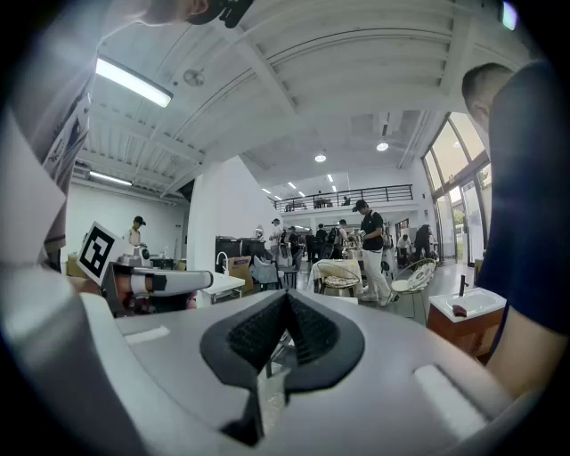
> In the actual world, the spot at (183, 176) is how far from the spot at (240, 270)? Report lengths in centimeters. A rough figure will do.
The distance is about 237 cm.
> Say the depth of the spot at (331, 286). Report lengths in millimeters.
1441 mm from the camera.
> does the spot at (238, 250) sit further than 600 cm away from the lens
no
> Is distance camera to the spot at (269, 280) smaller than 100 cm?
no
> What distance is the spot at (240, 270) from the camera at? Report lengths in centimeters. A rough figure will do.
Estimated at 230 cm.
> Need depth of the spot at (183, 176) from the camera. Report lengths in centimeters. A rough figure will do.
I'd say 244 cm.
